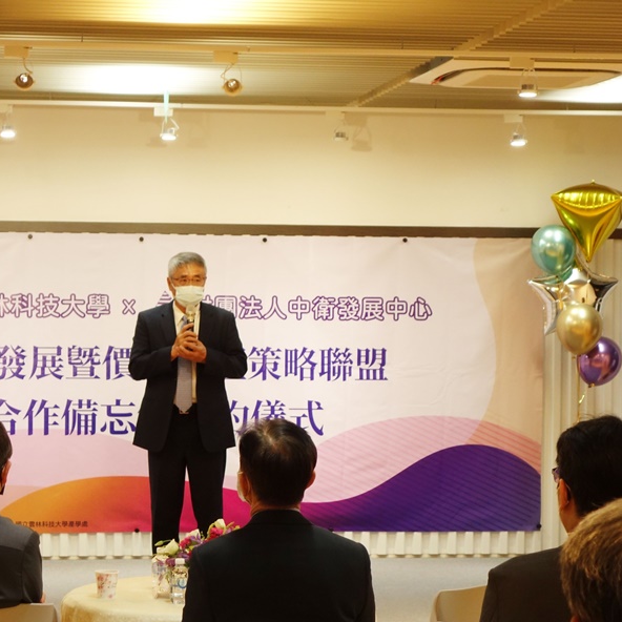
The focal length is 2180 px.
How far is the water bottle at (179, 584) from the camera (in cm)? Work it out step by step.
Edges: (181, 558), (176, 604)
Real size ~ 14.3 cm
Size in pixels = sqrt((181 - 176)**2 + (604 - 558)**2) = 46 px
Distance = focal length * real size / size in pixels = 2180 * 14.3 / 46 = 677.7 cm
